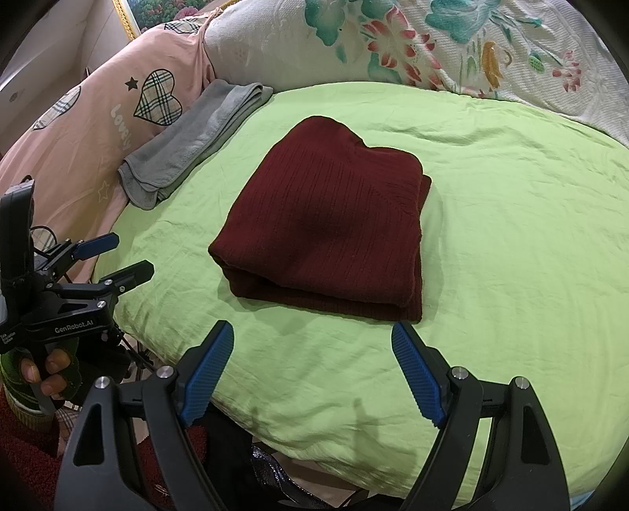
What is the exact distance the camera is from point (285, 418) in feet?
0.634

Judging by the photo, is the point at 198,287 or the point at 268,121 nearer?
the point at 198,287

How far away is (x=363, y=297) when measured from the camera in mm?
208

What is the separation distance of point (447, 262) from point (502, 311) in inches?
3.17

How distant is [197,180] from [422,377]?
22.13 inches

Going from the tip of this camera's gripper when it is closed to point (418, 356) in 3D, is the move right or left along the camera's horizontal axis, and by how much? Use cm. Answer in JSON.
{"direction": "right", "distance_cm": 4.4}

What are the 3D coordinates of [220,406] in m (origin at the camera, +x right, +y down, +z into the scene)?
(-0.108, 0.174, 0.231)

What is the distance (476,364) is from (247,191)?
0.286m

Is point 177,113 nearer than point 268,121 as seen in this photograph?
No

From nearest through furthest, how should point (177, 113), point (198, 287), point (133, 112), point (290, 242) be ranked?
point (290, 242) < point (198, 287) < point (133, 112) < point (177, 113)

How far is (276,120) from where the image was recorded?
1.724 ft

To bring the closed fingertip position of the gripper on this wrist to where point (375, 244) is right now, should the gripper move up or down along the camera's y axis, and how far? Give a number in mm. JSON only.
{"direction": "up", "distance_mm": 49}

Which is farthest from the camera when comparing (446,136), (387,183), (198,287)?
(446,136)

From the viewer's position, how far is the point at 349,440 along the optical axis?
0.163 metres

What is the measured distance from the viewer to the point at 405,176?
0.870 feet

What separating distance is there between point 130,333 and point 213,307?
0.723 feet

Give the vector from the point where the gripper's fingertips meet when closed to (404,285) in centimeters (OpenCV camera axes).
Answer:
(7.7, -1.4, 6.4)

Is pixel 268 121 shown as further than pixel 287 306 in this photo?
Yes

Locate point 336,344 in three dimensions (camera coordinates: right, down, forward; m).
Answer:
(0.023, 0.081, 0.218)

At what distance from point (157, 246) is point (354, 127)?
444mm

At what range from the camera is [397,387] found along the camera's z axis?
176 millimetres

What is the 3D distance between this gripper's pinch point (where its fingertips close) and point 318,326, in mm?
107

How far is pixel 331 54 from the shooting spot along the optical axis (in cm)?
46.4

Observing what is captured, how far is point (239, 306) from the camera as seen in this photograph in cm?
26.7

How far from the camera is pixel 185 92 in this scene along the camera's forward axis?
0.603 metres

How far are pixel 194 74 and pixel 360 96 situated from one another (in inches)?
23.54

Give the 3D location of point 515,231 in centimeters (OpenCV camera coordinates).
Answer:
(23.9, -3.2, 20.9)
